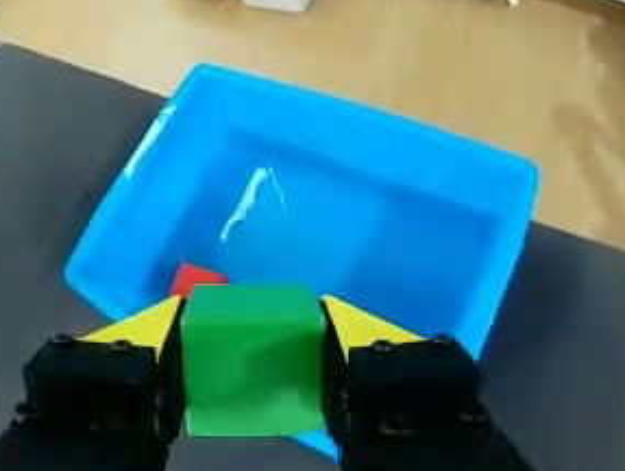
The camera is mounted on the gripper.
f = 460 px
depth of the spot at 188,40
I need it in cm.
133.5 cm.
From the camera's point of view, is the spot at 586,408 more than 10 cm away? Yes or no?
Yes.
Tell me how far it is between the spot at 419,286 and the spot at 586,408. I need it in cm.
13.7 cm.
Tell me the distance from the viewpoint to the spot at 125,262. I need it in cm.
28.9 cm.
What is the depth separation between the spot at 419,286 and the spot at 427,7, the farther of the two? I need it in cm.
92.4 cm.
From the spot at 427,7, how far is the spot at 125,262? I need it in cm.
122.5 cm.
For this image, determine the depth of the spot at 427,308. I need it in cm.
27.0 cm.
